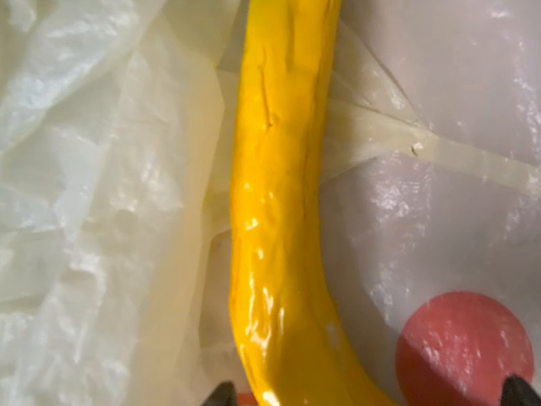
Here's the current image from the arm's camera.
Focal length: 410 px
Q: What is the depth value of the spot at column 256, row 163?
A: It's 11.2 cm away.
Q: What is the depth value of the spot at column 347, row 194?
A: It's 13.6 cm away.
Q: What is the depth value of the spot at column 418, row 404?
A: It's 13.5 cm away.
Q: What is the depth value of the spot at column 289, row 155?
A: It's 11.1 cm away.
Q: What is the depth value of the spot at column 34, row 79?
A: It's 10.1 cm away.
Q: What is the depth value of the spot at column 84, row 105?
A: It's 10.7 cm away.
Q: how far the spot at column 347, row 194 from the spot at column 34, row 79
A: Best guess: 8.7 cm.
